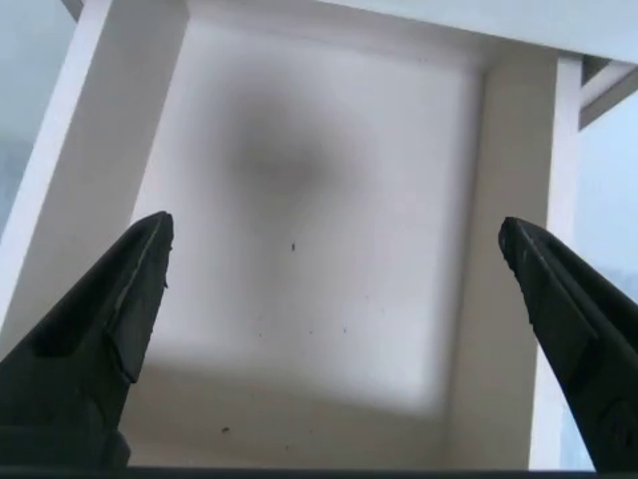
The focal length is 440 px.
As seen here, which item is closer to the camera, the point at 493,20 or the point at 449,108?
the point at 493,20

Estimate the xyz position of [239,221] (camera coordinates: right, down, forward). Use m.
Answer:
(-0.077, -0.018, 0.422)

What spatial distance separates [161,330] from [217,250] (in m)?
0.089

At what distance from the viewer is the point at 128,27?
1.099 feet

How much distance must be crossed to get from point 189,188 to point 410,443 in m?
0.314

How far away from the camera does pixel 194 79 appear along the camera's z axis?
445 millimetres

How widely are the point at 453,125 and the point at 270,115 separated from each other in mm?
191

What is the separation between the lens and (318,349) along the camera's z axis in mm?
400

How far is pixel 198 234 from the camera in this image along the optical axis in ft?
1.364

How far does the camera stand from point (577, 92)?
1.016ft

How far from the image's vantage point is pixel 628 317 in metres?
0.089

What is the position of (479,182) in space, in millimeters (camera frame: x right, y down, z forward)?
(151, -54, 415)

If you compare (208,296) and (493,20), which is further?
(208,296)

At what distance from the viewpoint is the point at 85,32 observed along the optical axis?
0.302 meters

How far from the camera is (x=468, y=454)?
0.341 metres

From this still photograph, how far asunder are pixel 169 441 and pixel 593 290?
37.4cm

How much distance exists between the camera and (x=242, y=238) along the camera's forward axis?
1.374ft

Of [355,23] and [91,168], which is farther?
[355,23]

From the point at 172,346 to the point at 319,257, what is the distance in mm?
159

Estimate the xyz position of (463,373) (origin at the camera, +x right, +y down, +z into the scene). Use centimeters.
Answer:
(12.3, 11.5, 37.5)

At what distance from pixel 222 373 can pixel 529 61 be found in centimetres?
37.1
